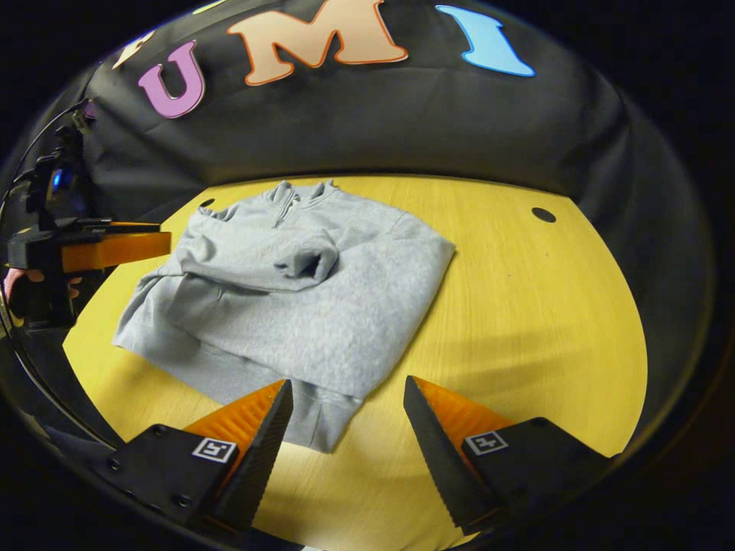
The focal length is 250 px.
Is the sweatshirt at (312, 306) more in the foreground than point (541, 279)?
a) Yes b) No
a) Yes

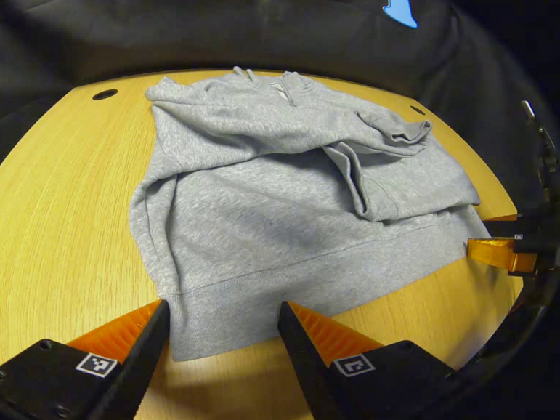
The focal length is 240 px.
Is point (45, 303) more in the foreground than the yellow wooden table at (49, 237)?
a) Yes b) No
a) Yes

